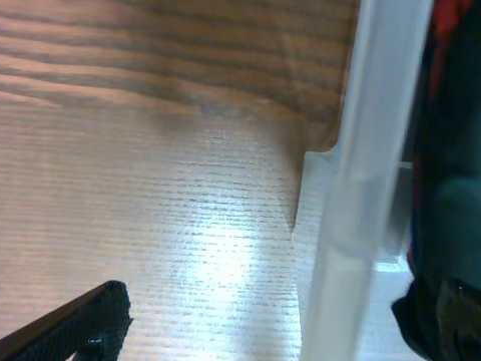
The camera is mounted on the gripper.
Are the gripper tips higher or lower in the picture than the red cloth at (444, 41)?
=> The gripper tips are lower in the picture.
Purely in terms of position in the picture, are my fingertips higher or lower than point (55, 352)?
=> In the picture, the fingertips appear higher than point (55, 352).
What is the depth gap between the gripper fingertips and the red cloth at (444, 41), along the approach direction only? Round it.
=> 7 cm.
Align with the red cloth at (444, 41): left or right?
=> Right, I think.
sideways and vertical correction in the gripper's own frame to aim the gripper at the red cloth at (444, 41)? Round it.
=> You'd move 7 cm to the right and 7 cm up.
